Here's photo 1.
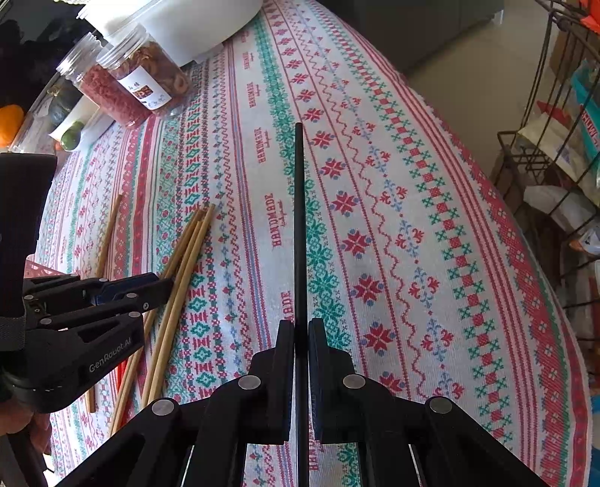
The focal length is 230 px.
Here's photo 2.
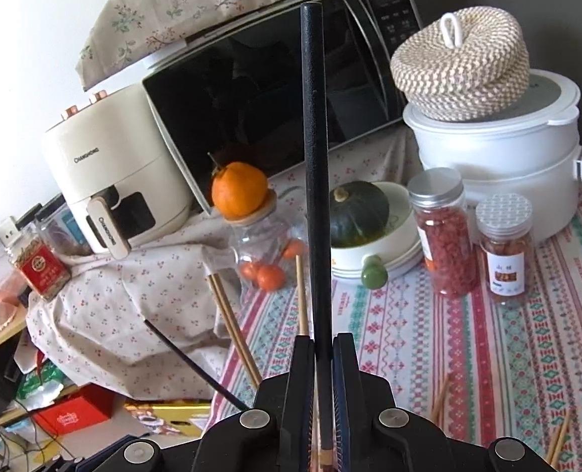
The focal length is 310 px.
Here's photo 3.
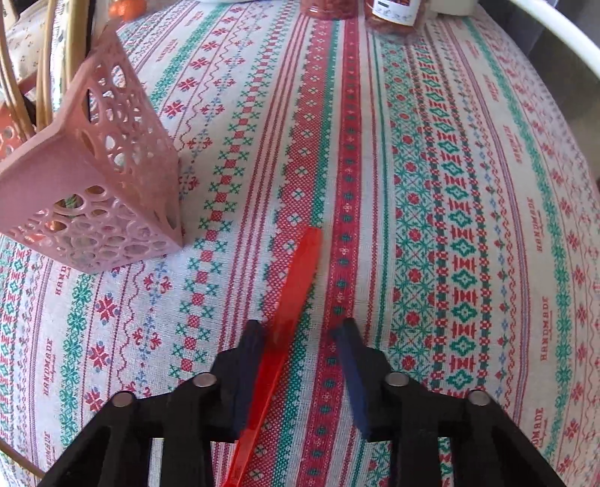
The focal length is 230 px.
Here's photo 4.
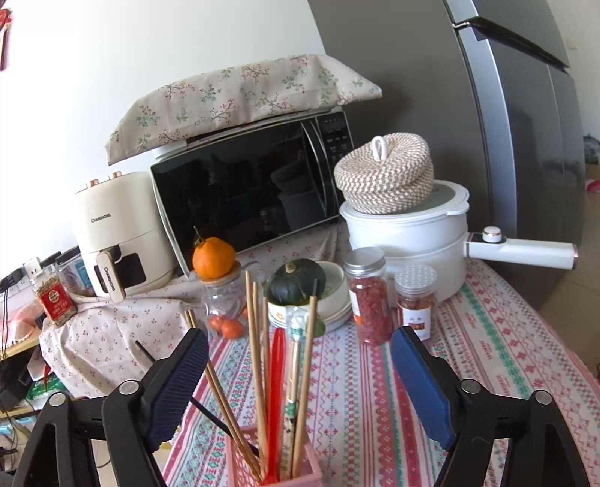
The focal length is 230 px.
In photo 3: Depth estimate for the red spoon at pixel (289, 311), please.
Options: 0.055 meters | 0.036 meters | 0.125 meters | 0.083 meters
0.125 meters
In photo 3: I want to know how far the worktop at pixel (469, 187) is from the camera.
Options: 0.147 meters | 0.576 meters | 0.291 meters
0.147 meters
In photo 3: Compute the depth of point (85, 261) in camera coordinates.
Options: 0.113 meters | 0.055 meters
0.113 meters
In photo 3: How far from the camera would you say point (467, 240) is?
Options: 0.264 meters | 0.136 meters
0.136 meters
